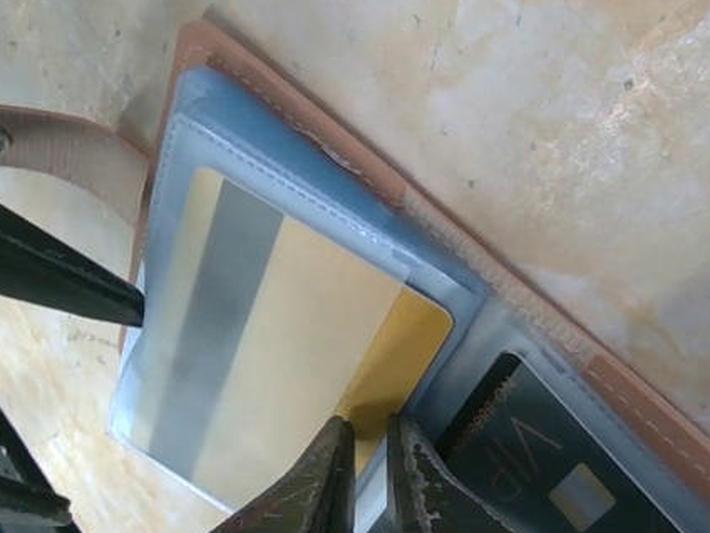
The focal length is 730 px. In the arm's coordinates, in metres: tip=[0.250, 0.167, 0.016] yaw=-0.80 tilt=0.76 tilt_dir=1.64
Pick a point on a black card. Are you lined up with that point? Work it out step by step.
Black card: pixel (521, 451)
Spot straight below the gripper: (390, 417)
Error right in the image ≈ 0.034 m
Error up in the image ≈ 0.008 m (measured parallel to the ground, though from here the point appears below the landing spot)
Image right, in the arm's axes = (cos(yaw), sin(yaw)) = (cos(-0.80), sin(-0.80)) = (0.697, -0.717)
Image up, in the arm's axes = (-sin(yaw), cos(yaw)) = (0.717, 0.697)
Move = error right × image right + error up × image up = 0.034 × (0.697, -0.717) + 0.008 × (0.717, 0.697) = (0.029, -0.019) m
Goal = tip + move = (0.250, 0.167) + (0.029, -0.019) = (0.279, 0.148) m
Distance to move = √(0.029² + (-0.019)²) = 0.035 m
Lined up (within 0.02 m)? 0.035 ≥ 0.02, so no
